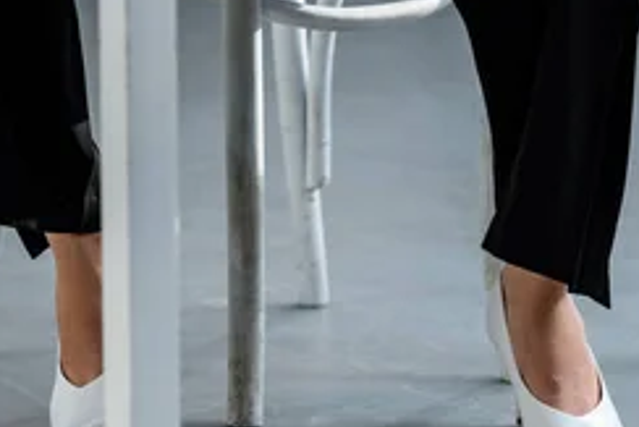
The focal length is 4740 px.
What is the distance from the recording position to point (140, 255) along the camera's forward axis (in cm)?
296

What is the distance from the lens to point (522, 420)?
3.64 metres

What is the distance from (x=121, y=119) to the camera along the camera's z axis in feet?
9.64

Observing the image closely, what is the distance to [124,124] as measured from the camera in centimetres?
294

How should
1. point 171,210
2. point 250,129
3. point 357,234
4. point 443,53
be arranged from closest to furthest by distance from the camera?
point 171,210 → point 250,129 → point 357,234 → point 443,53

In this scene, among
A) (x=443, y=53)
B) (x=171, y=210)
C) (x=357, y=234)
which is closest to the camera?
(x=171, y=210)

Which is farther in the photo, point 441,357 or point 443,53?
point 443,53

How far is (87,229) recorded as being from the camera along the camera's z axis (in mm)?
3538

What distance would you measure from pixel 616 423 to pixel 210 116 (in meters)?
1.74

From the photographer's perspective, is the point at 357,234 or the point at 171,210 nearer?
the point at 171,210

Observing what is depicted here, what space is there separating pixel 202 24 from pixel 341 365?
6.81ft

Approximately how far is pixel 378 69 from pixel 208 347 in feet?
5.15

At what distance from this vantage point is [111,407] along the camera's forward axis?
9.92 feet

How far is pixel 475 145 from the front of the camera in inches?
201

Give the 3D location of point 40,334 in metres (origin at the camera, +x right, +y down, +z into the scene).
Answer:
(-0.24, 0.11, 4.13)

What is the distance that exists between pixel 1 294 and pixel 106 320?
1.29 m

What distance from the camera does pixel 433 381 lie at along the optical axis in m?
3.92

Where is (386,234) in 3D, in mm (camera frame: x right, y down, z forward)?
(64, 20, 4582)

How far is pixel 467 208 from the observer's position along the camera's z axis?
4709mm

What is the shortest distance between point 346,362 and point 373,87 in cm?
151

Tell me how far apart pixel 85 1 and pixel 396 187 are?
1.27 metres

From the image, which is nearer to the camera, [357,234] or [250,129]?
[250,129]

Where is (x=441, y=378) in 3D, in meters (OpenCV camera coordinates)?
(0.10, 0.14, 3.93)
